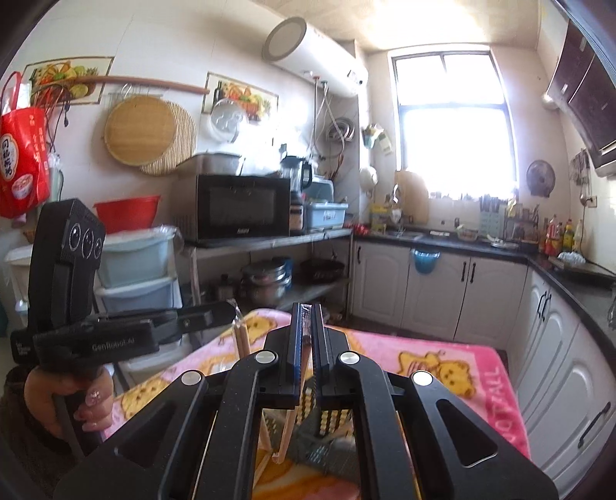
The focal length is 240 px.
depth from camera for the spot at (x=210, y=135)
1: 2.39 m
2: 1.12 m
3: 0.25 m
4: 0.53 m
2
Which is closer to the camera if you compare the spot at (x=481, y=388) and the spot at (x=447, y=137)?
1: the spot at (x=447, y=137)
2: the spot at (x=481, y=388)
2
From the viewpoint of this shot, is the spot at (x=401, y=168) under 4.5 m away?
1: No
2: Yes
2
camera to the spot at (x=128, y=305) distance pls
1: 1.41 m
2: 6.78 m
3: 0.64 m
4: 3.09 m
3
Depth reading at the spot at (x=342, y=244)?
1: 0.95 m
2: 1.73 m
2
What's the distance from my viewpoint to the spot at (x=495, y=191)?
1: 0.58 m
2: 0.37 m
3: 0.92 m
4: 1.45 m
4
